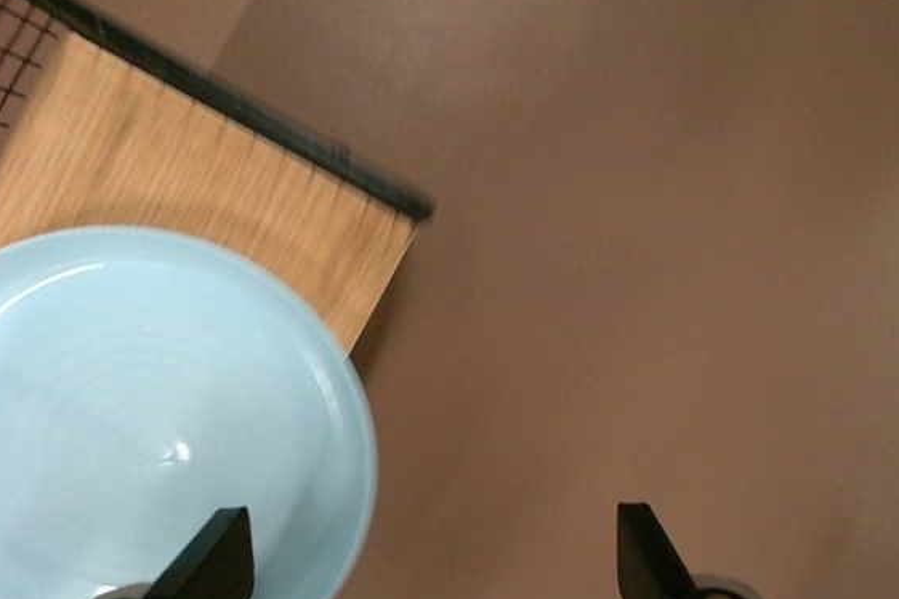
Check the wrist cam and decide if the hand goes up or down to aim at the round pale blue plate at (148, 383). Use a full sentence.

The gripper, to aim squarely at the round pale blue plate at (148, 383), must move in the image up.

Distance the end effector must still advance to draw even with the round pale blue plate at (148, 383)? Use a full sentence.

In the pointing direction, the distance still to close between the jaws and the round pale blue plate at (148, 383) is 84 mm.

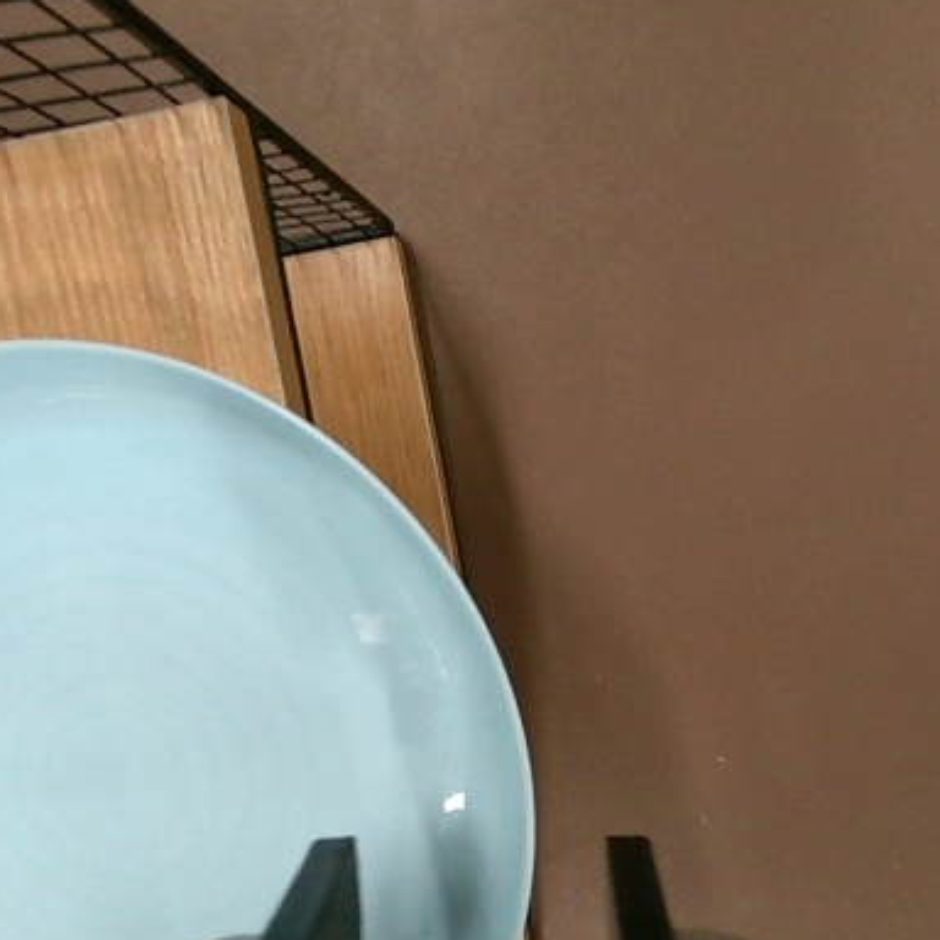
Check the wrist cam and decide if the hand goes up or down to aim at the plate at (104, 640). Use a full sentence.

The gripper, to aim squarely at the plate at (104, 640), must move in the image up.

Distance the end effector must still advance to draw even with the plate at (104, 640)? Use a full sentence.

In the pointing direction, the distance still to close between the jaws and the plate at (104, 640) is 40 mm.

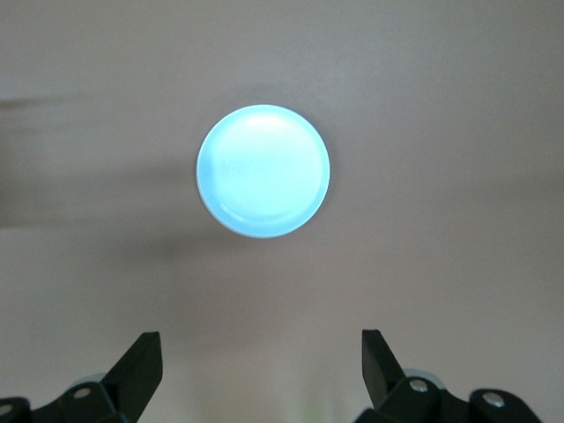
Check the wrist cam and decide if the hand goes up or down to aim at the round pale blue plate at (263, 159). Use a full sentence.

The gripper, to aim squarely at the round pale blue plate at (263, 159), must move in the image up.

Distance the end effector must still advance to draw even with the round pale blue plate at (263, 159)? Use a full sentence.

In the pointing direction, the distance still to close between the jaws and the round pale blue plate at (263, 159) is 337 mm.

